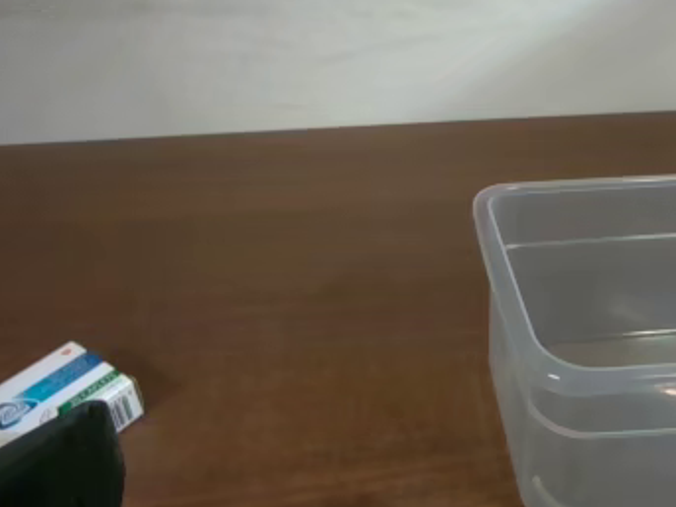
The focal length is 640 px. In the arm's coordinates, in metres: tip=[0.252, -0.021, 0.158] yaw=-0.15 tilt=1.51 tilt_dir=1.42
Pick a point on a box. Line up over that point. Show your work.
Box: pixel (71, 379)
Where the gripper would land: below the picture
Offset right in the picture ≈ -0.171 m
Offset up in the picture ≈ 0.154 m
Picture right, in the arm's axes = (cos(yaw), sin(yaw)) = (cos(-0.15), sin(-0.15)) = (0.989, -0.149)
Picture up, in the arm's axes = (-sin(yaw), cos(yaw)) = (0.149, 0.989)
Move = offset right × picture right + offset up × picture up = -0.171 × (0.989, -0.149) + 0.154 × (0.149, 0.989) = (-0.146, 0.178) m
Target = tip + move = (0.252, -0.021) + (-0.146, 0.178) = (0.106, 0.157) m
Length of the move = √((-0.146)² + 0.178²) = 0.230 m
Already lined up (within 0.02 m)? 0.230 ≥ 0.02, so no
